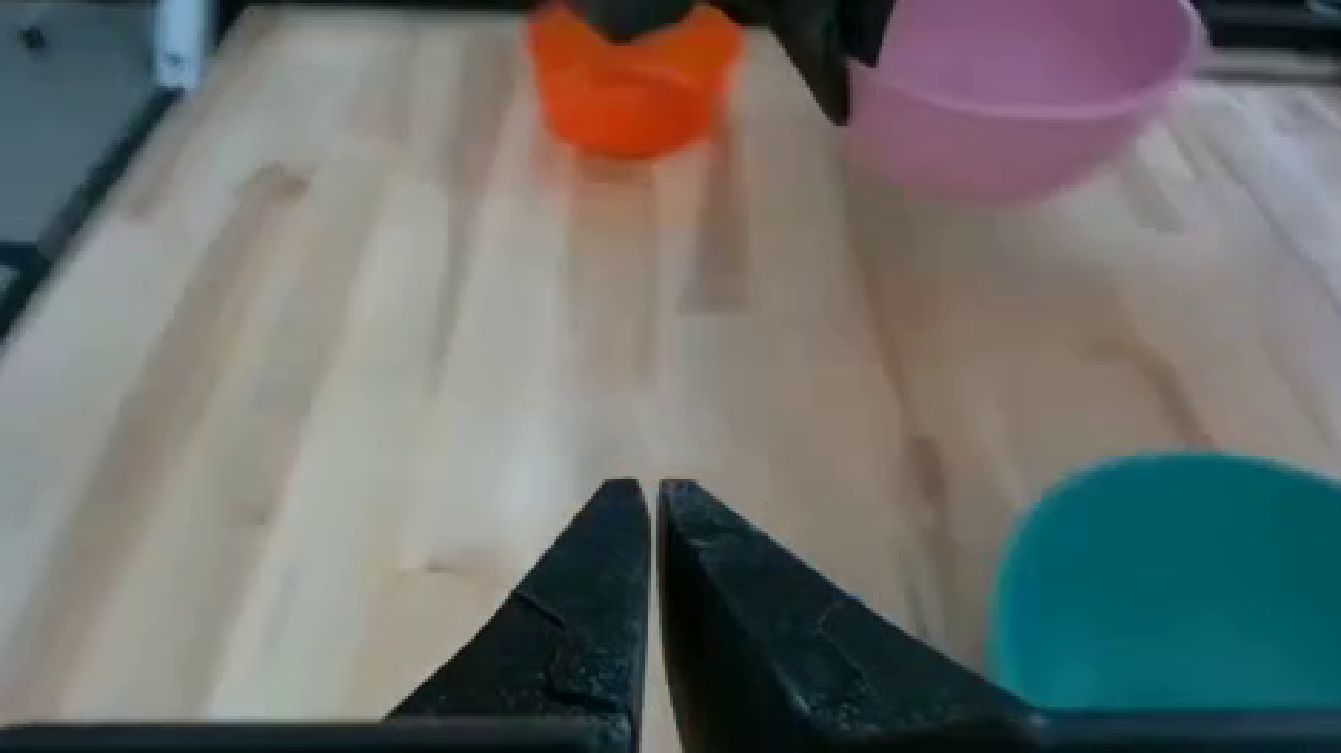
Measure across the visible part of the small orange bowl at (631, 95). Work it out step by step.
Actual span ≈ 9.7 cm
Edges: (536, 78), (725, 82)
Span in the image = √((725 − 536)² + (82 − 78)²) = 189 px
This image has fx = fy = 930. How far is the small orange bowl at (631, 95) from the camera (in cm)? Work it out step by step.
Distance = focal length × actual span / span in the image = 930 × 9.7 / 189 = 47.7 cm
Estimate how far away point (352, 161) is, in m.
0.49
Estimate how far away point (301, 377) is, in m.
0.38
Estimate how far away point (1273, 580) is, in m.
0.27
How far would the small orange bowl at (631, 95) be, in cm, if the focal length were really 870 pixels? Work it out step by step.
Distance = focal length × actual span / span in the image = 870 × 9.7 / 189 = 44.7 cm
